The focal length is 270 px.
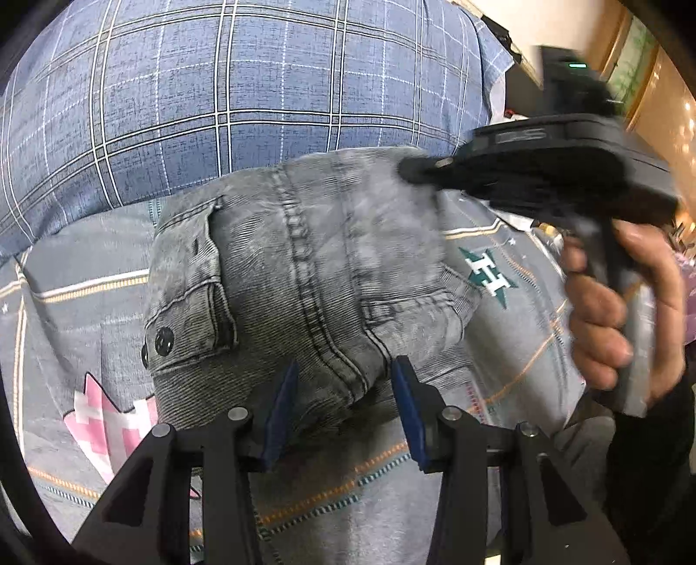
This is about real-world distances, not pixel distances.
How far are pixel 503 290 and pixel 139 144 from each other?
50.7 centimetres

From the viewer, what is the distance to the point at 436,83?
366 millimetres

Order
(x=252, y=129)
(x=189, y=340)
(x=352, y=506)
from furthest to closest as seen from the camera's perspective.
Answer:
(x=252, y=129) → (x=352, y=506) → (x=189, y=340)

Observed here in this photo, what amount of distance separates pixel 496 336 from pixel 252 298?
10.52 inches

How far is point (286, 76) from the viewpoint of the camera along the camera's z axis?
0.839ft

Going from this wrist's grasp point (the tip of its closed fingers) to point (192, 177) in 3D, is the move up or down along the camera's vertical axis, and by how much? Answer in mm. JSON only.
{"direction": "up", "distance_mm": 180}

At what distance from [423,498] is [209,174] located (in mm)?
407

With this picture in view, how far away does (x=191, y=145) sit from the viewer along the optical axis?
0.813ft

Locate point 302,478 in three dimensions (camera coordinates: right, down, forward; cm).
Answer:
(-2.6, 11.2, 13.2)

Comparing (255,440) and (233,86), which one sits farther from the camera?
(233,86)

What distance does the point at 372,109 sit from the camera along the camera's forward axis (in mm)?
344

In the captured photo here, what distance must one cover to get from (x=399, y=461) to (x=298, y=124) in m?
0.39

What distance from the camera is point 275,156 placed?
0.32 m

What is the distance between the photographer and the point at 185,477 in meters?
0.06

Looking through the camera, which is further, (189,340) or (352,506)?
(352,506)

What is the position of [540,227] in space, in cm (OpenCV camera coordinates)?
(50.3, -16.8, 54.2)

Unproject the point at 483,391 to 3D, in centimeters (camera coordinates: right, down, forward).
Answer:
(13.3, 9.5, 22.1)

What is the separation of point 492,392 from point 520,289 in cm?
20.6

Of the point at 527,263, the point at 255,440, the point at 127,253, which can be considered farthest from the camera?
the point at 527,263

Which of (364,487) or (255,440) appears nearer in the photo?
(255,440)

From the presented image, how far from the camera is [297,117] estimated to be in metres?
0.30

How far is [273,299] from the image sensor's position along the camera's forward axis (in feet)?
0.42

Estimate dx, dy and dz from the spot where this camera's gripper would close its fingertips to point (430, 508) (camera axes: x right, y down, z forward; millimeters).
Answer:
(63, 125, 12)

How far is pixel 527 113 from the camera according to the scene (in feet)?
1.50

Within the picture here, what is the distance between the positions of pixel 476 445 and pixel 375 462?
122 millimetres

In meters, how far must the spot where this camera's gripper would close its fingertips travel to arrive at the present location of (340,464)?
0.08

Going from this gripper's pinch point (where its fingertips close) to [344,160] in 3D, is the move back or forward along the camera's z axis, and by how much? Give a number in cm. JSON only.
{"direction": "forward", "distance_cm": 2.4}
